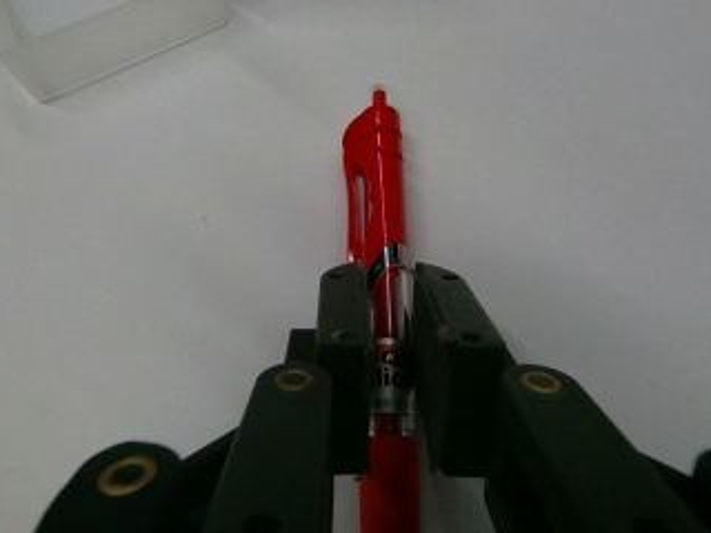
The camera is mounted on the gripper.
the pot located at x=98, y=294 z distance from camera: not in this picture
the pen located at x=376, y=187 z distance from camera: 10.5 cm
